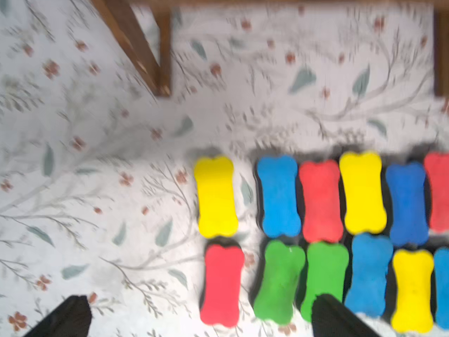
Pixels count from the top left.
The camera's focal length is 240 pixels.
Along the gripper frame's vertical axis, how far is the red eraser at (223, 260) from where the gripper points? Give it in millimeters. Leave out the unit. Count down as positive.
+83
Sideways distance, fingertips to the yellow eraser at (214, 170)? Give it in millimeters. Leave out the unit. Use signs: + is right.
+17
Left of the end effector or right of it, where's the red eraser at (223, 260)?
right
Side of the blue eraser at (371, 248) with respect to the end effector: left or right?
right
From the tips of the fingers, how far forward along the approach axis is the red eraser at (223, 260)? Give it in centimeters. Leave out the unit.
10.3
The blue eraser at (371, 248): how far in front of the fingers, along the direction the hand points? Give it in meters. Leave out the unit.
0.106
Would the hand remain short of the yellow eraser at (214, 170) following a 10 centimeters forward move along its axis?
yes
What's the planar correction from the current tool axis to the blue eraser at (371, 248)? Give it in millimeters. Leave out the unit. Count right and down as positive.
+164, +71
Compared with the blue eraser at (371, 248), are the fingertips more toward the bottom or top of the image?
bottom
